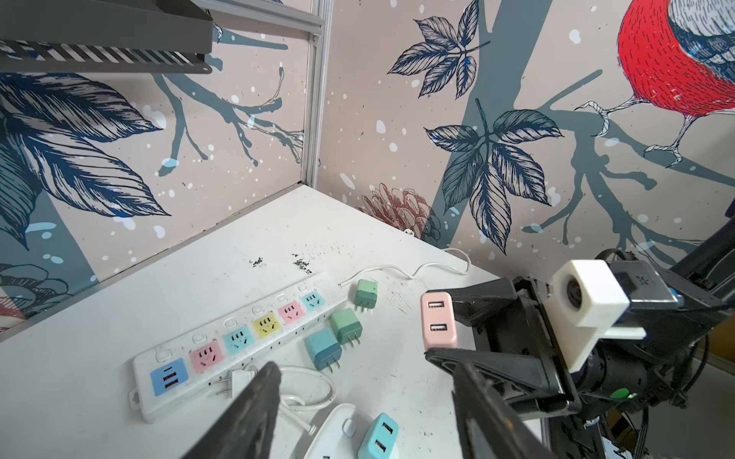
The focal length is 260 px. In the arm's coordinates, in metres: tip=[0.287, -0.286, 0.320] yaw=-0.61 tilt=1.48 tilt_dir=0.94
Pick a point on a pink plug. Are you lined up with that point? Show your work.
Pink plug: at (438, 319)
Where the gripper would land, going straight down: below the picture
Error right in the picture ~ 0.072 m
Error up in the picture ~ 0.082 m
Picture right, in the arm's axes = (cos(yaw), sin(yaw)) = (cos(-0.61), sin(-0.61)) = (0.820, -0.573)
Picture up, in the arm's axes = (-sin(yaw), cos(yaw)) = (0.573, 0.820)
Move = error right * picture right + error up * picture up = 0.072 * (0.820, -0.573) + 0.082 * (0.573, 0.820) = (0.106, 0.026) m
Goal = tip + move = (0.287, -0.286) + (0.106, 0.026) = (0.393, -0.260) m
Distance to move = sqrt(0.106**2 + 0.026**2) = 0.109 m
Lined up (within 0.02 m)? 0.109 >= 0.02, so no
